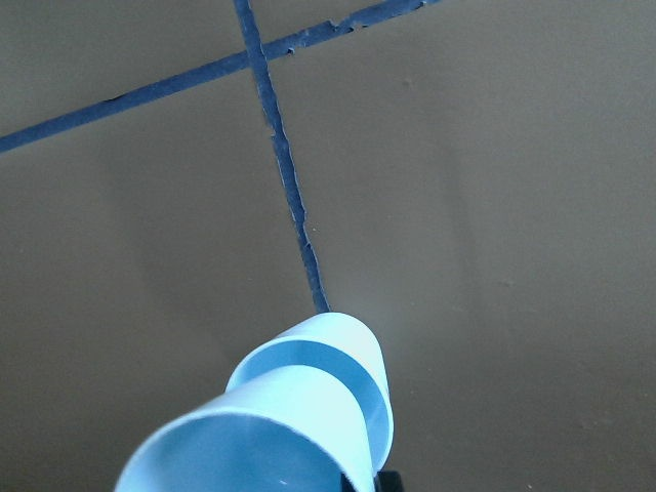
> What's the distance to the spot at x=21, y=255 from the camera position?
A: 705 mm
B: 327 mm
B
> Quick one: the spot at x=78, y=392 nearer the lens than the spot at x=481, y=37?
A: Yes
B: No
B
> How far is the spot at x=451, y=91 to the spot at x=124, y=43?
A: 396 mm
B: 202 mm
B
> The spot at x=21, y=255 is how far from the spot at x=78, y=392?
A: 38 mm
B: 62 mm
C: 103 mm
C
